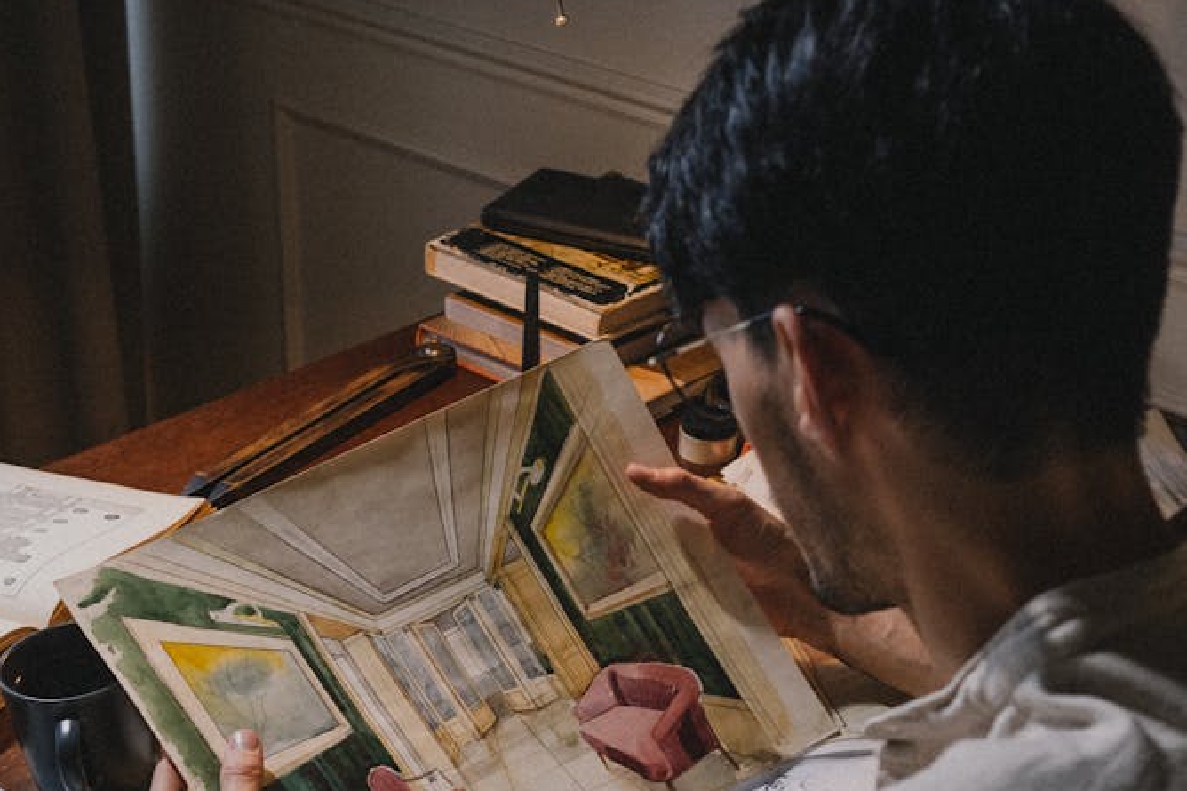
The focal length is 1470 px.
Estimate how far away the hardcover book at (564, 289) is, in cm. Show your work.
Edge pixels: (424, 254), (669, 314)
Real span ≈ 22.7 cm
Span in pixels = √((669 - 424)² + (314 - 254)²) = 252 px
Depth = focal length · real span / span in pixels = 1470 · 22.7 / 252 = 132.4 cm
